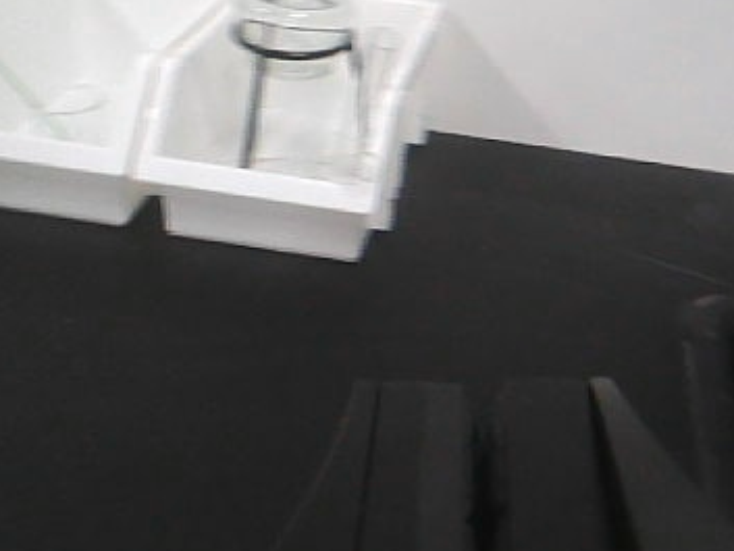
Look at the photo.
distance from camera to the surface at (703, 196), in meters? Approximately 0.765 m.
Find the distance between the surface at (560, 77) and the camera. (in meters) 0.787 m, roughly.
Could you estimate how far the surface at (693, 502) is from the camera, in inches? It's roughly 3.6 in from the lens.
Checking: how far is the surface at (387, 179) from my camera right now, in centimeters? The depth is 66.1 cm.
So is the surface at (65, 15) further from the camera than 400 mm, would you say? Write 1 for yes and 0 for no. 1
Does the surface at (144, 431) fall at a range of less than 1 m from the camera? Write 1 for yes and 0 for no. 1
